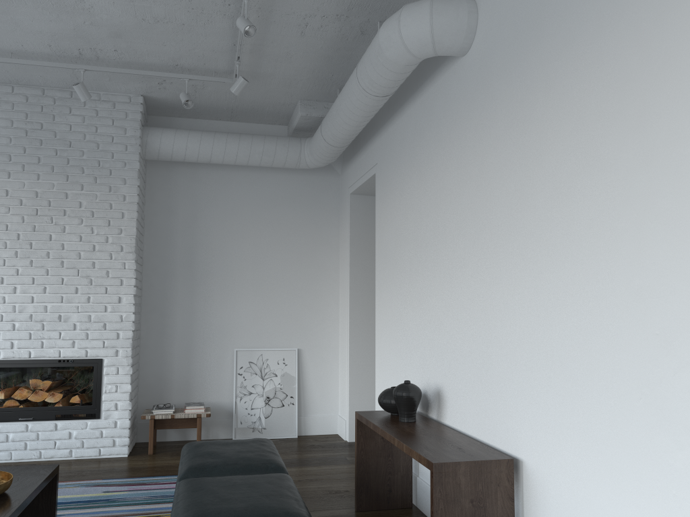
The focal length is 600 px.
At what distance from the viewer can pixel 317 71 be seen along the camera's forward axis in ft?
16.1

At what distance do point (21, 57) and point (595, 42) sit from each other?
4.30 m

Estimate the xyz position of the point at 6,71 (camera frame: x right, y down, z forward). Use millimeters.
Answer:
(-2800, -1546, 4942)

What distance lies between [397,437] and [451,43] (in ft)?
6.95

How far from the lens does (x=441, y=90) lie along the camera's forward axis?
12.1 ft

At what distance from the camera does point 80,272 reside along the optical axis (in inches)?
204

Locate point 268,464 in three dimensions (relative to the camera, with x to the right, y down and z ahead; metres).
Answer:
(-0.40, 1.09, 3.15)

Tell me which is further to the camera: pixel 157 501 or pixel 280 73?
pixel 280 73

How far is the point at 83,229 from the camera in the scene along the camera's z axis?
5.23 meters

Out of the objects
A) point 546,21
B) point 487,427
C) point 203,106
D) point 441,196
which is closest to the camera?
point 546,21

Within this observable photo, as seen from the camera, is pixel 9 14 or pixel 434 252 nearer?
pixel 434 252

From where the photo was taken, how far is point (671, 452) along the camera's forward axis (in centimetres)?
180

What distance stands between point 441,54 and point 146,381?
420 centimetres

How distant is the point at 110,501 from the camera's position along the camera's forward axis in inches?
154

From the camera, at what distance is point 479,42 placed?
3.17 metres

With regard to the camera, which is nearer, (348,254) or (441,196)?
(441,196)

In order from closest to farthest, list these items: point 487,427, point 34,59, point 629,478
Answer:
point 629,478 < point 487,427 < point 34,59

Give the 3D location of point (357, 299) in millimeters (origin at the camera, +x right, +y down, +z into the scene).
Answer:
(124, 412, 5937)

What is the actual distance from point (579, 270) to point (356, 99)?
237 cm

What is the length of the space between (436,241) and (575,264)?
144cm

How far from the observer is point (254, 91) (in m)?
5.35

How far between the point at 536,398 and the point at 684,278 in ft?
3.15

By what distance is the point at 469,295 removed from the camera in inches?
126
